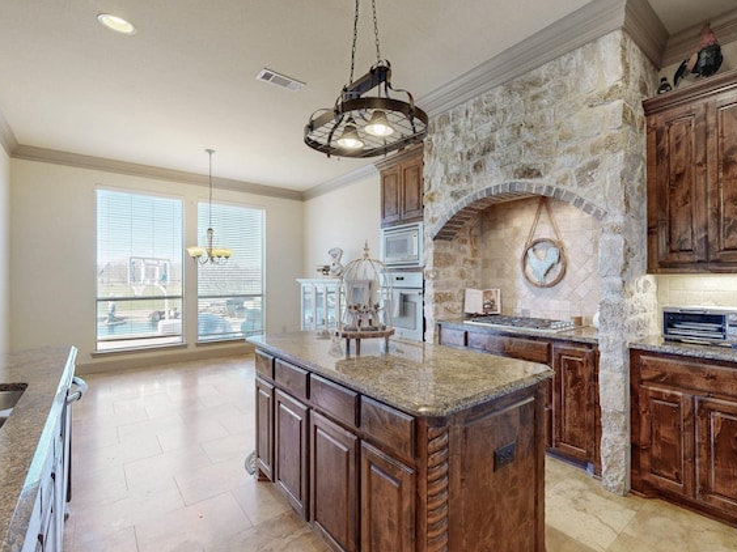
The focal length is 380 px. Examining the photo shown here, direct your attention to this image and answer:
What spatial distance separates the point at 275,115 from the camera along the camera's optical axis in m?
4.11

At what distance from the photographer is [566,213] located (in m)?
3.33

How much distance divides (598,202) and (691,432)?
150cm

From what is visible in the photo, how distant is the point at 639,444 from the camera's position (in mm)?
2390

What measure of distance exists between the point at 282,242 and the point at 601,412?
6.15 m

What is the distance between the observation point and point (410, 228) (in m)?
4.26

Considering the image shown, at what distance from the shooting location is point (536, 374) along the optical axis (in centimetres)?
166

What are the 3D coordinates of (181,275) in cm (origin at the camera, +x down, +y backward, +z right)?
(-1, -649, -308)

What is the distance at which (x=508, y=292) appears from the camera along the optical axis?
3.84 m

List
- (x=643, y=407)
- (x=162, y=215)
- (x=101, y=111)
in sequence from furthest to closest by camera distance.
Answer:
(x=162, y=215) → (x=101, y=111) → (x=643, y=407)

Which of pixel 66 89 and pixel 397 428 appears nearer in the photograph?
pixel 397 428

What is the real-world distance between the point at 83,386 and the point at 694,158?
394cm

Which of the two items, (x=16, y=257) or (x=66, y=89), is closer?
(x=66, y=89)

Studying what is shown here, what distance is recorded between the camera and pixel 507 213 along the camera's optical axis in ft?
12.5

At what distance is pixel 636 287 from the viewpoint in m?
2.52

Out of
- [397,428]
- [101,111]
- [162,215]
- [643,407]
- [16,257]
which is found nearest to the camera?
[397,428]

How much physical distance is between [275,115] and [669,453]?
4.39 metres

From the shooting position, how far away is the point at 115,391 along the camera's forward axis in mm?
4877

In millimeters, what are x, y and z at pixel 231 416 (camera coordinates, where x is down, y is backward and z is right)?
(1440, -3976, -1394)

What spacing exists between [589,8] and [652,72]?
783 mm

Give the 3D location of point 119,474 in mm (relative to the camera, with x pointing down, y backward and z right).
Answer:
(1451, -2881, -1809)

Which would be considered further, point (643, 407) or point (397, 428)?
point (643, 407)

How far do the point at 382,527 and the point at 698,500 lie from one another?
6.60ft
